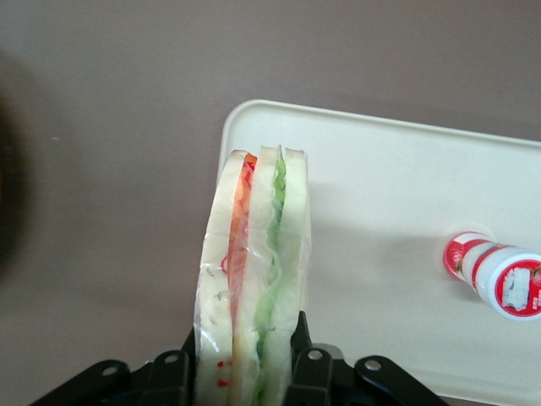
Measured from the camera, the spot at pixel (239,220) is 16.7 cm away.
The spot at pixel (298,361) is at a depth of 11.1 cm.
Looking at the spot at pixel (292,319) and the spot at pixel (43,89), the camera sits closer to the spot at pixel (292,319).
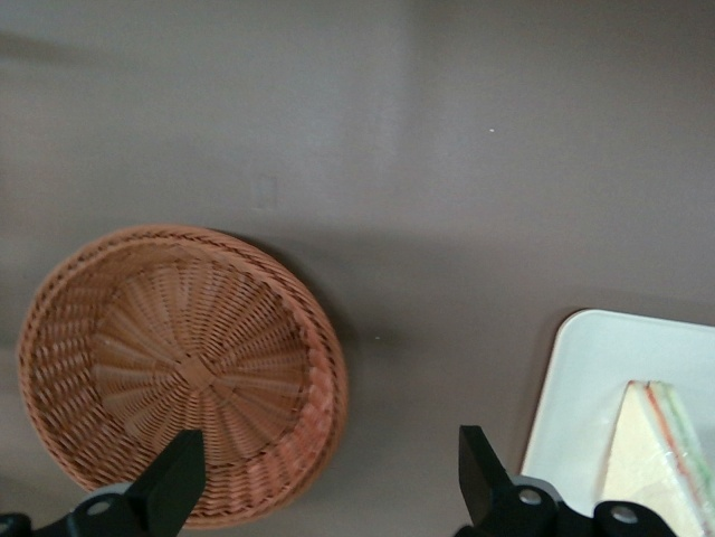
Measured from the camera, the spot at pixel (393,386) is 44.4 cm away.
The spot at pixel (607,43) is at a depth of 37.7 cm.
